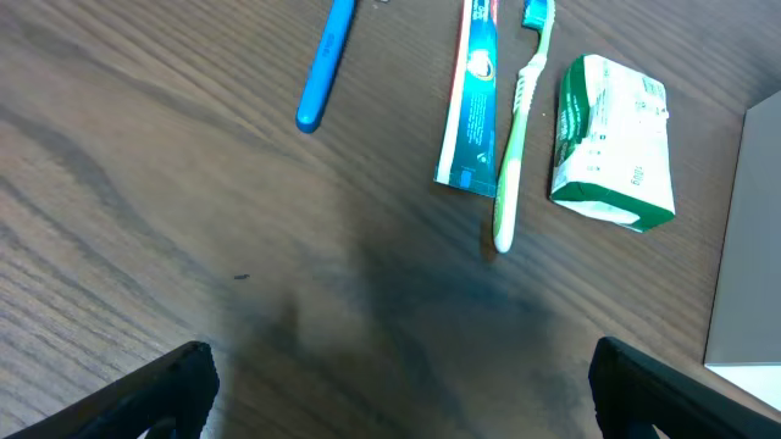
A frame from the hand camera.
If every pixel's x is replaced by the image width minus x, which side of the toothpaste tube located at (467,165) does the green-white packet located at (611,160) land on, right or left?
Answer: Left.
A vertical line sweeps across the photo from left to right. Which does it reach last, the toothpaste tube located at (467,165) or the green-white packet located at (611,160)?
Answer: The green-white packet.
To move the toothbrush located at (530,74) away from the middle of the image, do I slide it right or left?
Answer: Right.
